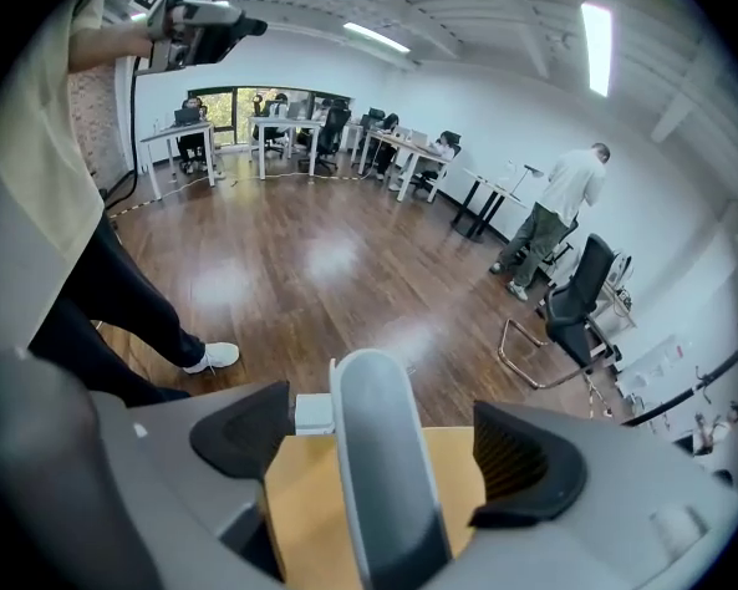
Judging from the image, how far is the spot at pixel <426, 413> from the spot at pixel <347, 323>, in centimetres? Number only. 62.0
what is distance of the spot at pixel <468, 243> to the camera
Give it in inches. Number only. 84.4
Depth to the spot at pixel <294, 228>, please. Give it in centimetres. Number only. 148.4
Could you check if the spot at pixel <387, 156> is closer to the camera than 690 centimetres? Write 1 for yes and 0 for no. 1
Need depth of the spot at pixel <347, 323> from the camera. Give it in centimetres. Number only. 102.9
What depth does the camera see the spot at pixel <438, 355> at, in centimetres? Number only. 102.2
